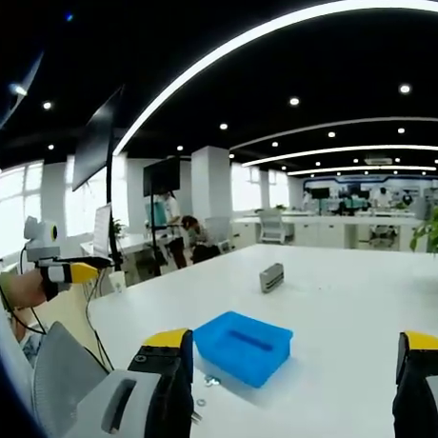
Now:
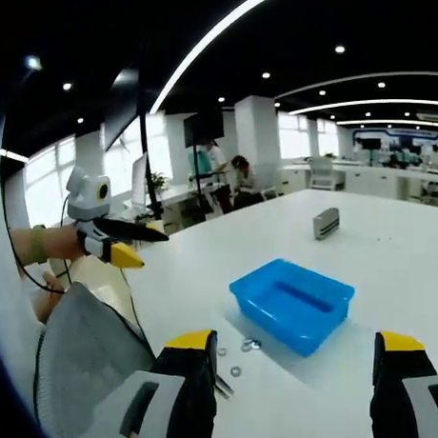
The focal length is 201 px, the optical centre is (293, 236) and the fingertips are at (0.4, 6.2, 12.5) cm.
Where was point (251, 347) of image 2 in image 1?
[212, 383]
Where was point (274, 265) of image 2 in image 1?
[226, 316]
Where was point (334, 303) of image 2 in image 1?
[277, 344]
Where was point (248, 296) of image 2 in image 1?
[206, 342]
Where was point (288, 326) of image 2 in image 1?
[241, 364]
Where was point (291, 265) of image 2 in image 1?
[240, 316]
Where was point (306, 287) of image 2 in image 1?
[253, 333]
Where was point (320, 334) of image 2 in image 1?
[268, 370]
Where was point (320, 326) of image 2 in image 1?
[267, 363]
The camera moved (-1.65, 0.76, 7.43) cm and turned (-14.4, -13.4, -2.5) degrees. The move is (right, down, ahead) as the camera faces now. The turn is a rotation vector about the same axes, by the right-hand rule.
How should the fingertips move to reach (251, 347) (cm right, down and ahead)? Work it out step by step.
Same point in image 1: (212, 383)
Lens distortion: too large to triangulate
Depth ~ 25.2 cm
Right of the camera ~ -6.0 cm
Down from the camera ~ 15.7 cm
From the fingertips = (right, down, depth) - fingertips = (-6.0, 15.7, 25.2) - (0.4, 6.2, 12.5) = (-6.4, 9.5, 12.7) cm
Would the fingertips close on that exact spot? no
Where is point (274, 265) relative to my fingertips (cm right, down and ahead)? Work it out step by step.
Same point in image 1: (226, 316)
Lens distortion: too large to triangulate
Depth ~ 37.5 cm
Right of the camera = (x - centre x) * depth / focal length = (274 - 293) * 37.5 / 201 = -3.5 cm
Down from the camera = (y - centre y) * depth / focal length = (265 - 236) * 37.5 / 201 = 5.4 cm
From the fingertips = (right, down, depth) - fingertips = (-3.5, 5.4, 37.5) - (0.4, 6.2, 12.5) = (-3.9, -0.8, 25.0) cm
Would the fingertips close on that exact spot? no
